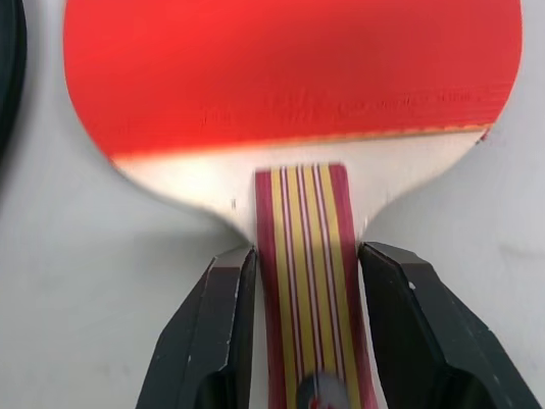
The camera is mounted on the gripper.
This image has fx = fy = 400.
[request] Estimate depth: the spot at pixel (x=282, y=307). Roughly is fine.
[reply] Roughly 0.09 m.
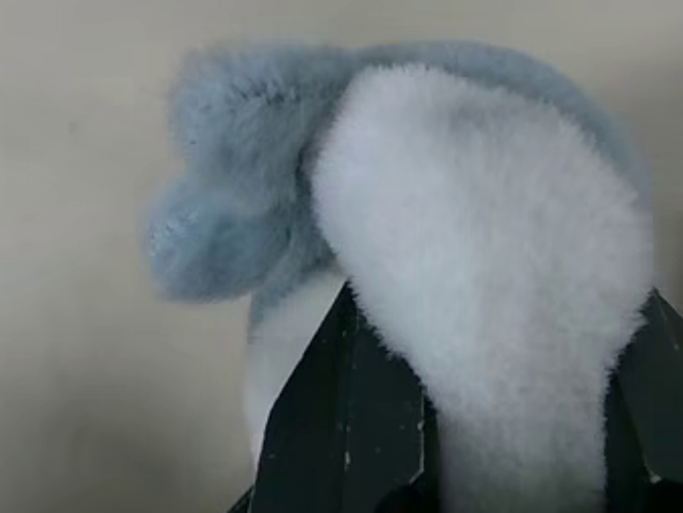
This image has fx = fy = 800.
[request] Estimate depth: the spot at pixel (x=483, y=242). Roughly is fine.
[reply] Roughly 0.07 m.
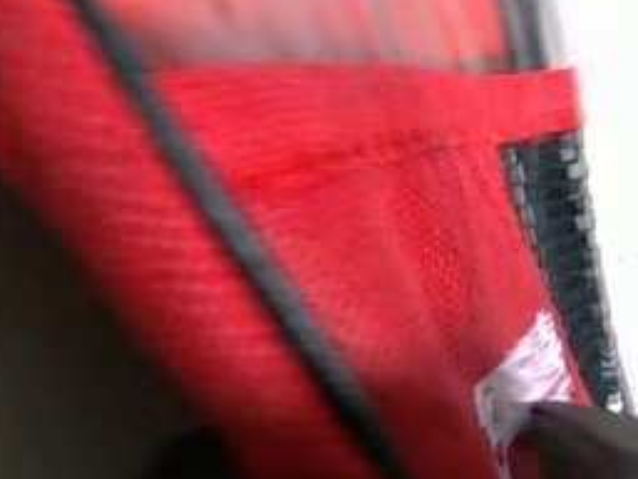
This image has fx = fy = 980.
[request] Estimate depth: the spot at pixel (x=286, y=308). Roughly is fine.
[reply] Roughly 0.07 m.
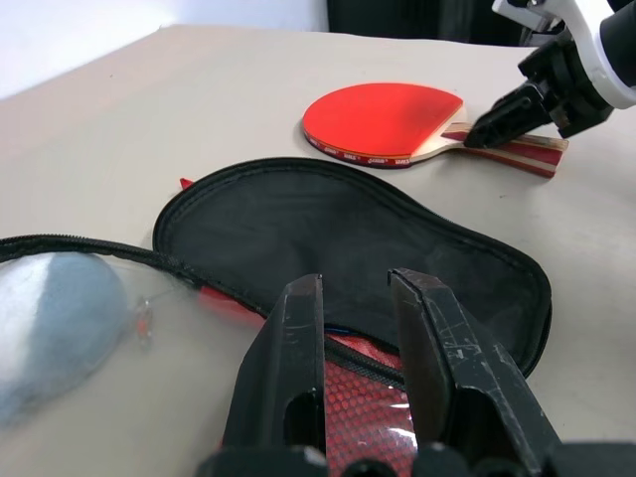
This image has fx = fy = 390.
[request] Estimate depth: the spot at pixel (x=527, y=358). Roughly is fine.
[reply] Roughly 0.19 m.
